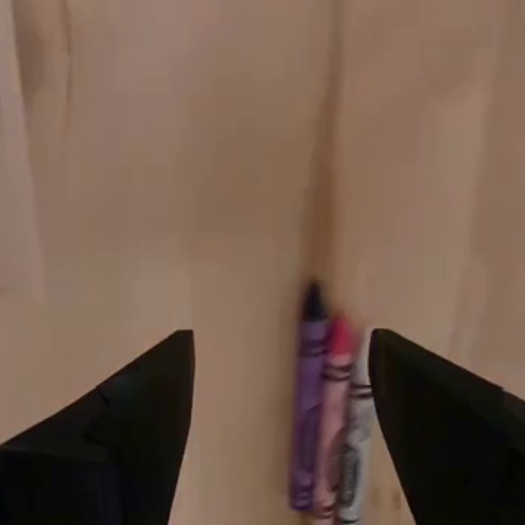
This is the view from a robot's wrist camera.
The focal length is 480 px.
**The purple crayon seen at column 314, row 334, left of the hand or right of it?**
right

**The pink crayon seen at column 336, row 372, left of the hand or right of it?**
right

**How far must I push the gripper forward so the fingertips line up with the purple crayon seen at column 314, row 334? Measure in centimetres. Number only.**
4.6

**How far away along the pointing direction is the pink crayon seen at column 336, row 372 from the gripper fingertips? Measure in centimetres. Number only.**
4.5

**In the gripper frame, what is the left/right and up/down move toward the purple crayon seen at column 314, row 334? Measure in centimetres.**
right 1.4, down 2.2

